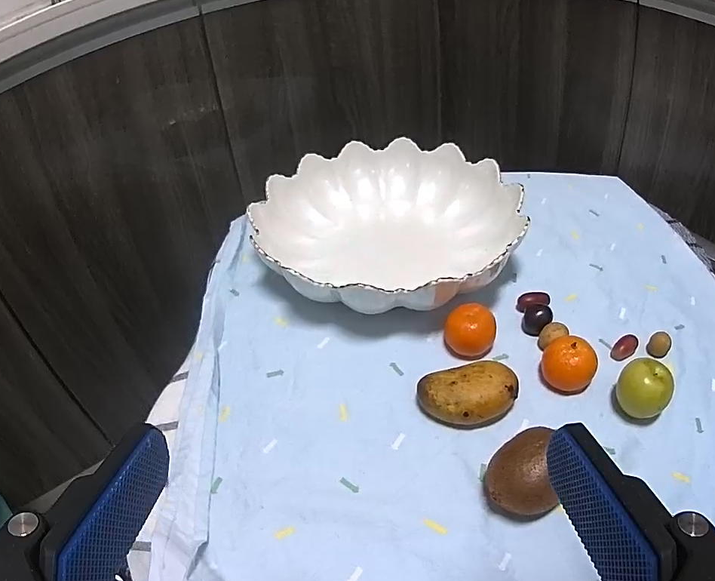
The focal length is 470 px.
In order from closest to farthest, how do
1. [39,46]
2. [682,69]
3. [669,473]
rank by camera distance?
[669,473]
[39,46]
[682,69]

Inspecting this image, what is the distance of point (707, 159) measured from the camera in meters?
0.484

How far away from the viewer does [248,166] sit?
674 millimetres

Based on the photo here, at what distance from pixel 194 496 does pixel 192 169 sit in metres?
0.466

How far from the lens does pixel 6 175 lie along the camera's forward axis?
44.2cm

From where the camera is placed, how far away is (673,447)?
0.934 feet

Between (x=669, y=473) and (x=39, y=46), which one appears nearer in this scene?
(x=669, y=473)

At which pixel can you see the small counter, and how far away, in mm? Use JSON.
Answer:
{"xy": [363, 575], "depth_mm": 252}

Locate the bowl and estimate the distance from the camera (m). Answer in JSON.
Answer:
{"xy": [390, 235], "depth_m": 0.523}

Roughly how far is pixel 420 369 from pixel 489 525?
147 millimetres

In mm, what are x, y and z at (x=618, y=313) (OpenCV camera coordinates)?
(253, 22, 401)

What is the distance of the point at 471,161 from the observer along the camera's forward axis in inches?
34.38

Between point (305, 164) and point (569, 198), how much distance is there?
0.344 m

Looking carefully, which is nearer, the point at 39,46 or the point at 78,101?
the point at 39,46

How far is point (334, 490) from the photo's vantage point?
0.302m

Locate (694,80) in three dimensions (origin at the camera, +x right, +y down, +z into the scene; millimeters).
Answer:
(442, -277, 445)

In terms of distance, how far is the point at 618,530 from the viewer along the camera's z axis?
6.7cm

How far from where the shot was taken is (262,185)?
0.707 meters

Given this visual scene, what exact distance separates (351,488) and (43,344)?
0.542 metres
